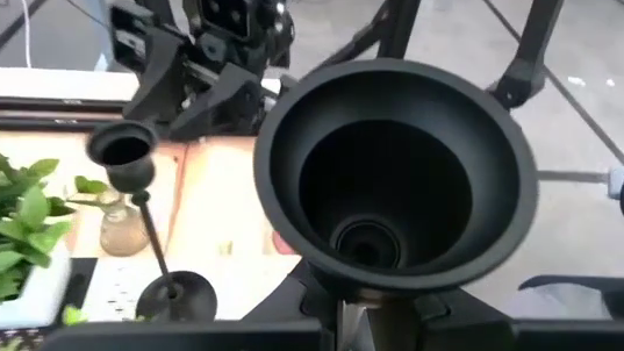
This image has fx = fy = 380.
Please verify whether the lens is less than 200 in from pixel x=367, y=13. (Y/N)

Y

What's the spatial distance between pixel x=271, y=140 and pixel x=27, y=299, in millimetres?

Close to 304 mm.

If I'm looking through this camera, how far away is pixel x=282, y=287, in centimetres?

7.1 cm.

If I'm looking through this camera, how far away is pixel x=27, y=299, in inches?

I'd estimate 10.7 in.

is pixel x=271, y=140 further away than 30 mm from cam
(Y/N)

Y

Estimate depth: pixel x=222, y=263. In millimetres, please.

The depth is 374 mm.

